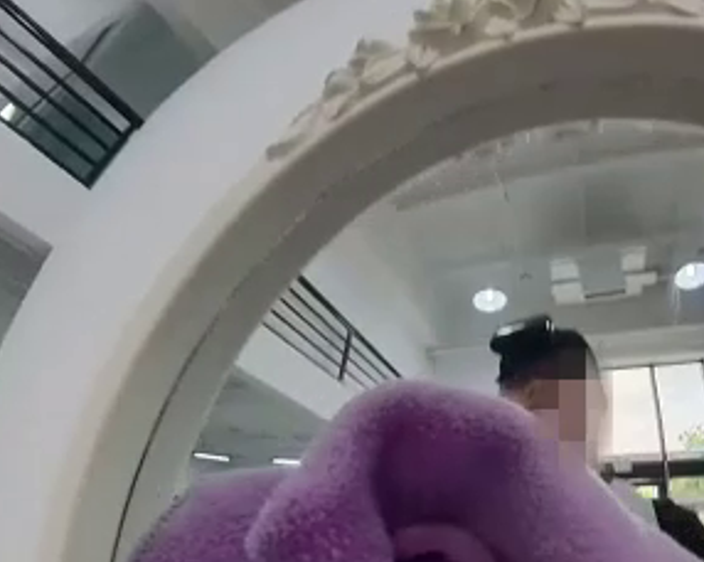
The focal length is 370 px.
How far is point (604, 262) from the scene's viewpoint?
4713 millimetres

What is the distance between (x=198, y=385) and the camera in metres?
0.23

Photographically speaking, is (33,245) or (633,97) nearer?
(633,97)

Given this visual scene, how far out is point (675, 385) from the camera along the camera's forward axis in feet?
14.77

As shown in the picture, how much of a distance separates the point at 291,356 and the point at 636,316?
5.11m

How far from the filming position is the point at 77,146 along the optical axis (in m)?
2.24

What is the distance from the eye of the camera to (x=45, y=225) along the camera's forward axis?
1.82 meters

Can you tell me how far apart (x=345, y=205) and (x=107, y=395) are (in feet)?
0.64

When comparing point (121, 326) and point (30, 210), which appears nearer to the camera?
point (121, 326)

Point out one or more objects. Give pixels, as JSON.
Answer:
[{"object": "cloth", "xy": [432, 486]}]

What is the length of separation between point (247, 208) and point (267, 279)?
4.8cm

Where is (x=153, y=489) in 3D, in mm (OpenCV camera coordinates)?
(-126, 123, 191)

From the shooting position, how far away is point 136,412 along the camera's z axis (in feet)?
0.64

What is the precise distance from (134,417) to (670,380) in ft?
22.52

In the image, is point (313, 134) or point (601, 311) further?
point (601, 311)

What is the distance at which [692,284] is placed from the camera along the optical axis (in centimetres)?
422.7

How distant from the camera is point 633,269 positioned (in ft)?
15.13

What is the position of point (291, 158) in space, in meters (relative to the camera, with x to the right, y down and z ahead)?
(-0.037, -0.076, 0.234)
